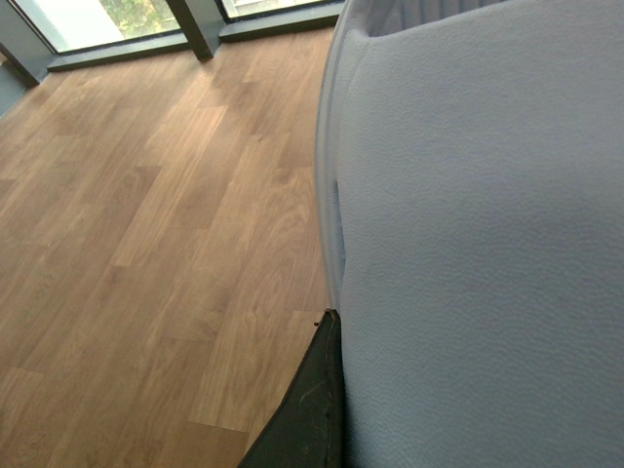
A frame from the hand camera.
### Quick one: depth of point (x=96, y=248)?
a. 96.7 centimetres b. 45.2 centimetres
a.

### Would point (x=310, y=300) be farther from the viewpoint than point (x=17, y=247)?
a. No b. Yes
a.

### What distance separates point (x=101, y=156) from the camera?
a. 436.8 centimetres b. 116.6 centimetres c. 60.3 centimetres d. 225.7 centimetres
b.

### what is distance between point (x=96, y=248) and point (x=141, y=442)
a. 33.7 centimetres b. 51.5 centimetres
b.

